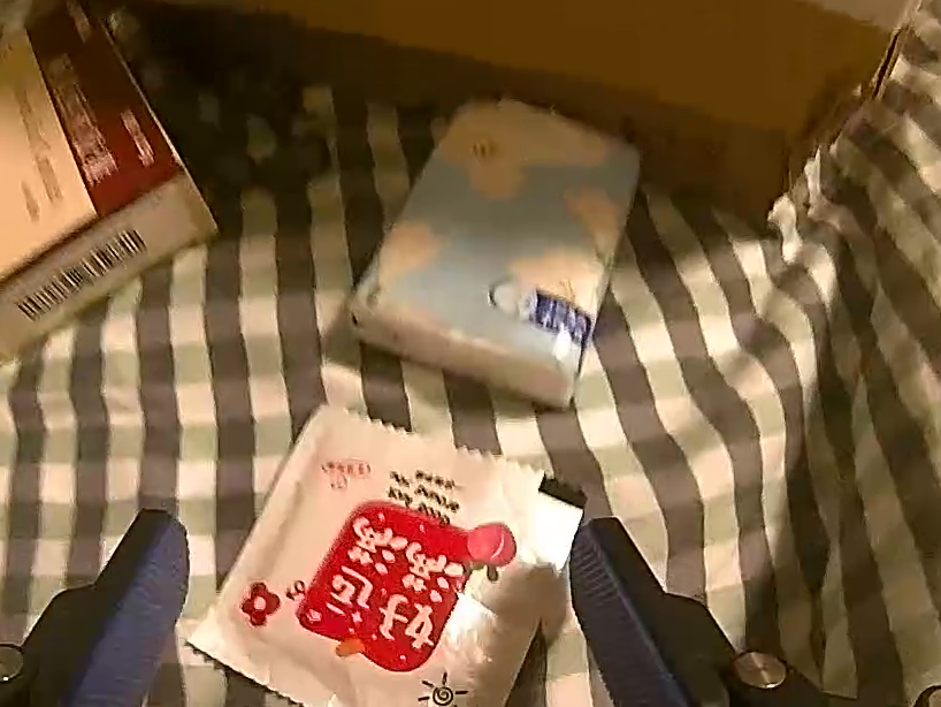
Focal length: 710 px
The cardboard box seen at [52, 182] stays put; if you carried the blue floral tissue pack there, would you move it right or left across the image?
=> left
Is the blue floral tissue pack too wide to grasp if the fingers open to 10 centimeters?
=> No.
